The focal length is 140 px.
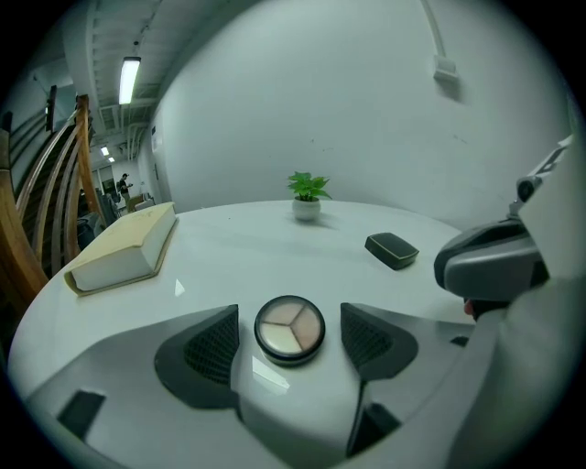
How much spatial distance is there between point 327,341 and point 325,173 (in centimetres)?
63.3

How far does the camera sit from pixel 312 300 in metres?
0.129

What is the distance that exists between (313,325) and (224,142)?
1165mm

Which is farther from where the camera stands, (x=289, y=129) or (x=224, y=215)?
(x=289, y=129)

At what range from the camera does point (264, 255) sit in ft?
0.631

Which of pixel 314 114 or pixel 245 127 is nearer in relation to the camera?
pixel 314 114

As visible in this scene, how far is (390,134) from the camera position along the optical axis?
1.267ft

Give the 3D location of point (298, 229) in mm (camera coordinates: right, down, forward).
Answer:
(13, -10, 267)

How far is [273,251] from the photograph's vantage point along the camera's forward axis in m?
0.202

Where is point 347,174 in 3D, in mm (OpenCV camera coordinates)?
(243, -261, 545)

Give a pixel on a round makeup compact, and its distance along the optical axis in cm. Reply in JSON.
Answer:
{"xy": [288, 326], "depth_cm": 7.9}

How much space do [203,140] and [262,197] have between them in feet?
2.741

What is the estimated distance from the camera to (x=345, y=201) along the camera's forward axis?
596 millimetres

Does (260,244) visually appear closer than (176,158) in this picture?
Yes

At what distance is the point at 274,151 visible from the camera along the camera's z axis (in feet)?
2.224

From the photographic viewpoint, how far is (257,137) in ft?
2.269

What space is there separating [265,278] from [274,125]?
2.544ft

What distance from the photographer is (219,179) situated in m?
1.030
